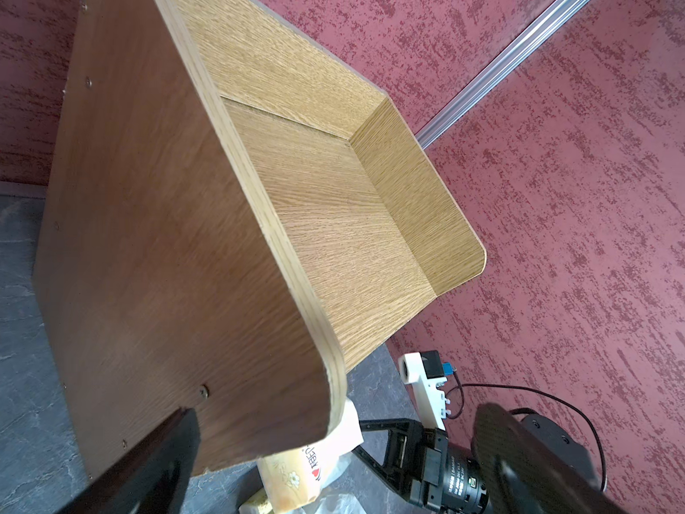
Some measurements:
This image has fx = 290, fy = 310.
Question: Give the 3D distance separating the surface at (440,46) and the surface at (100,199).
Answer: 605 millimetres

Question: Checking: how far is the surface at (100,199) from my camera right now?
Answer: 192 millimetres

Question: In terms of distance from the camera, by what margin does the surface at (440,46) exceed the surface at (405,165)?
Answer: 178 millimetres

